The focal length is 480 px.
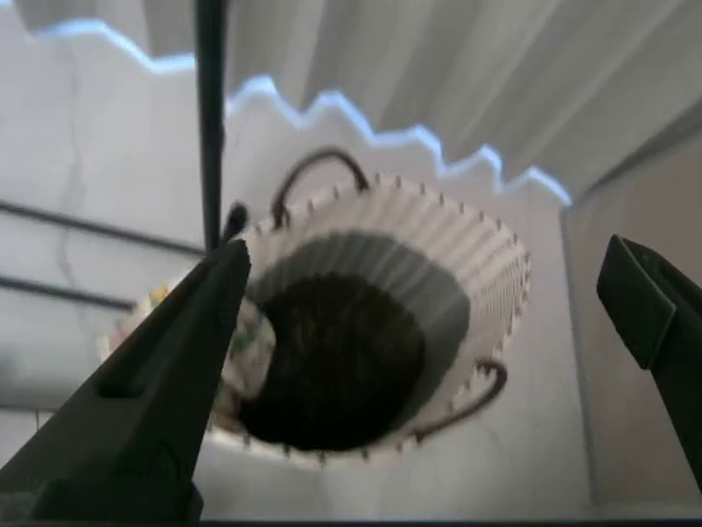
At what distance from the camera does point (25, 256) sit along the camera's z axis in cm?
92.7

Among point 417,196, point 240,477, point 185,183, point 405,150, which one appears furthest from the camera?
point 405,150

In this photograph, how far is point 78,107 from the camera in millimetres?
1064

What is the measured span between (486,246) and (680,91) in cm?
66.6

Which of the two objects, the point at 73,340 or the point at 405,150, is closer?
the point at 73,340

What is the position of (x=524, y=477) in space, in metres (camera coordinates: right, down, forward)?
(0.386, 0.479, 1.019)

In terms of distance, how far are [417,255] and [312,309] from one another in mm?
292

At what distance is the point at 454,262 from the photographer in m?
0.79

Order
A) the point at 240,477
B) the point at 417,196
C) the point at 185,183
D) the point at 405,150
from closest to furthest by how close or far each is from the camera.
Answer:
1. the point at 417,196
2. the point at 240,477
3. the point at 185,183
4. the point at 405,150

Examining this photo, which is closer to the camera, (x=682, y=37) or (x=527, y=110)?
(x=682, y=37)

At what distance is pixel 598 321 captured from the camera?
1.14 metres

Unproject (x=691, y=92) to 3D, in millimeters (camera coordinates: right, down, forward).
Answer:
(747, -376, 967)

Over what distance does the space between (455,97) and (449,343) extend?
0.64m

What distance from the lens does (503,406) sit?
107.0 cm

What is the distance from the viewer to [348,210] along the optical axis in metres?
0.69

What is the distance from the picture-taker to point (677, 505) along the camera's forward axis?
85.5 centimetres

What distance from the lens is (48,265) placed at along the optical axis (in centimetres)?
93.2

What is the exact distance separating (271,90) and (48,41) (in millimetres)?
490

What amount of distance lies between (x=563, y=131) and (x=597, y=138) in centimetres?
9.2

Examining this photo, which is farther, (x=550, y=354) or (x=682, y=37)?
(x=550, y=354)

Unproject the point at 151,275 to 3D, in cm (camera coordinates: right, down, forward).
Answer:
(-39.7, 2.4, 97.4)

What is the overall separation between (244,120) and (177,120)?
151mm

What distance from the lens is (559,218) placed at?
132.1 centimetres
